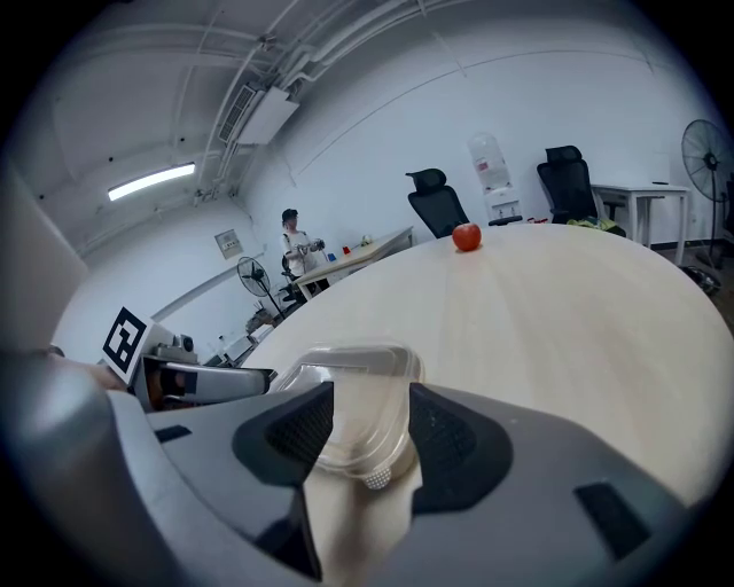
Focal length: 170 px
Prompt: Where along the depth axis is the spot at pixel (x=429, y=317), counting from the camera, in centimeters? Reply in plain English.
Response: From the viewpoint of this photo, the spot at pixel (x=429, y=317) is 27.5 cm away.

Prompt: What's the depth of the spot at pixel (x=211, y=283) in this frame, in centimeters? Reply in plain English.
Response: The depth of the spot at pixel (x=211, y=283) is 276.4 cm.

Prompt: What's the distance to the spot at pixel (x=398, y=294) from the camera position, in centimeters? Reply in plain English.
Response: The z-distance from the camera to the spot at pixel (x=398, y=294) is 41.2 cm.

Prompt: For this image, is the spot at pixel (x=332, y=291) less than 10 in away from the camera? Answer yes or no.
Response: No.

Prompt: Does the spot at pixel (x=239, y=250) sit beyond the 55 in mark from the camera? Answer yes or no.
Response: Yes.

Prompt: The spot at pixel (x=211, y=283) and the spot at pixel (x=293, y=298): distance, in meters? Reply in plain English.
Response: Measured point to point, the spot at pixel (x=211, y=283) and the spot at pixel (x=293, y=298) are 1.791 m apart.

